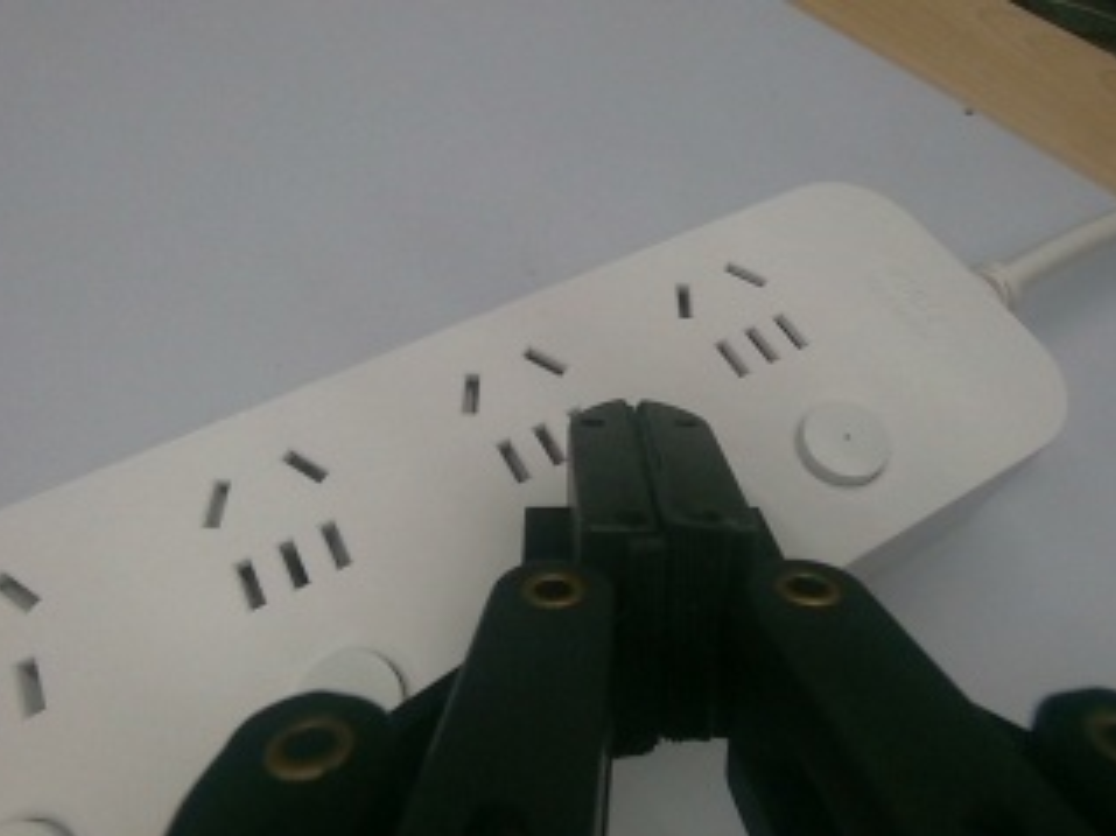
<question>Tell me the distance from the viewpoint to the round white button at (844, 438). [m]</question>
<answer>About 0.119 meters.</answer>
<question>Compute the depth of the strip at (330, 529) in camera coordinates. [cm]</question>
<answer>I'd say 11.2 centimeters.</answer>
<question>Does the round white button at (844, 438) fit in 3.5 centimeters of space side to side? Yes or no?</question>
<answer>yes</answer>
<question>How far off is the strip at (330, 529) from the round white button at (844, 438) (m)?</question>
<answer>Around 0.080 meters, point to point.</answer>
